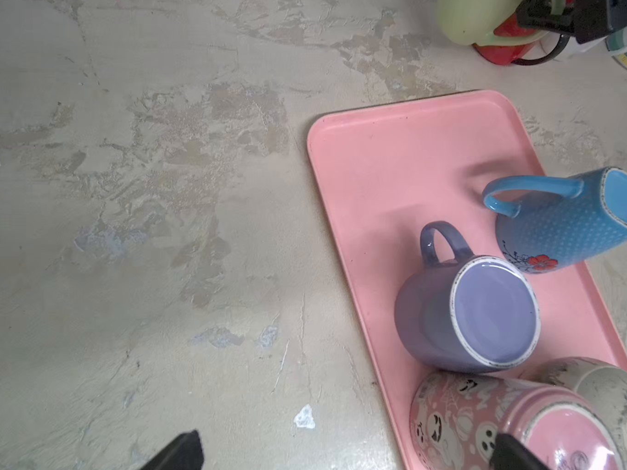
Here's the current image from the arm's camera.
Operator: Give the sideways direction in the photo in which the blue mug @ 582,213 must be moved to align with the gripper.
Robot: left
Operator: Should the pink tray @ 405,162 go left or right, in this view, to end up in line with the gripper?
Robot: left
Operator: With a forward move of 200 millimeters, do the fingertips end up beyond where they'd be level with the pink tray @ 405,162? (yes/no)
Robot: no
